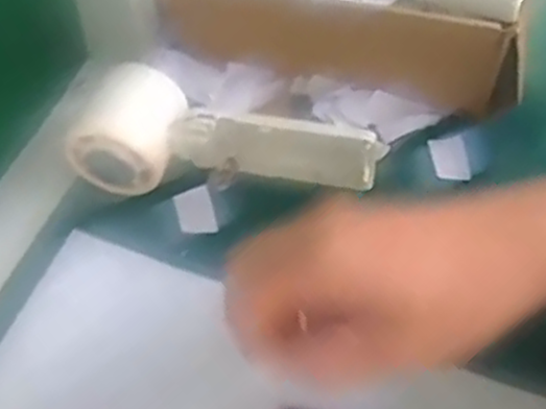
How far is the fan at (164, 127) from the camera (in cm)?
45.8
